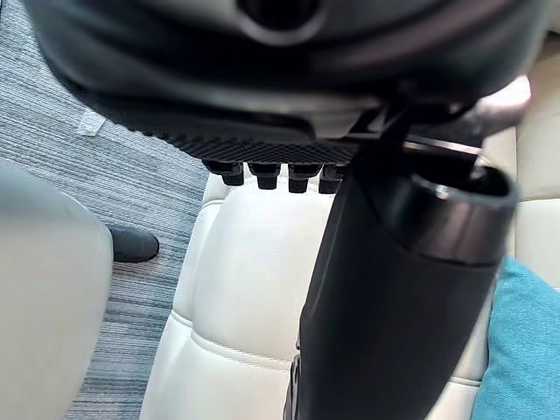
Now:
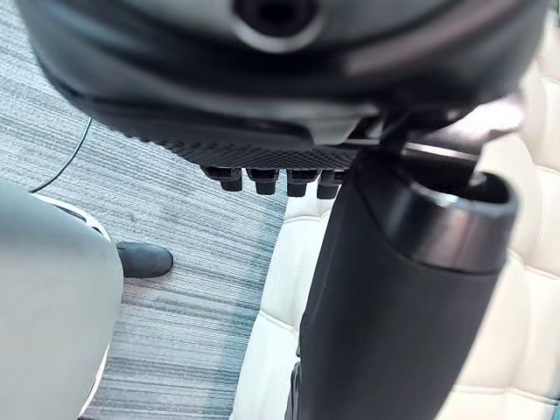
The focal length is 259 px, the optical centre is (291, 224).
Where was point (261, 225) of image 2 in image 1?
[176, 213]
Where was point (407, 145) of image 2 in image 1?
moved
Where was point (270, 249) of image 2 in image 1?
[189, 241]
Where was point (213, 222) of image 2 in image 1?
[113, 211]
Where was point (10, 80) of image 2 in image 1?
out of view
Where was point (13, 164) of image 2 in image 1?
out of view
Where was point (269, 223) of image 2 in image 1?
[187, 211]
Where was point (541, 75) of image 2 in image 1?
hidden
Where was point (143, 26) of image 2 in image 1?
on the gripper
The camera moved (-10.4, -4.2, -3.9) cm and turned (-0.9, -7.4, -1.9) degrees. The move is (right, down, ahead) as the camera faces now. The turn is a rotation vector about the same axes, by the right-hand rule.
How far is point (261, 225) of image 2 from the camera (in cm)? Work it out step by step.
Match in image 1: (176, 213)
Lens distortion: small
Corrected for the turn = (176, 213) rotated by (0.9, 7.4, 1.9) degrees = (214, 206)
Disparity in x = 214 − 261 = -47 px
Pixels from centre = 214 − 291 = -77 px
Depth = (focal length × move right − pixels from centre × move ahead) / disparity = (259 × (-10.4) − (-77) × (-3.9)) / (-47) = (-2693.6 − 300.3) / (-47) = -2993.9 / (-47) = 63.7 cm
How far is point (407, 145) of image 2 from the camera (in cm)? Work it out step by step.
Match in image 1: it moved, so can't triangulate
Estimated depth ≈ 5.0 cm
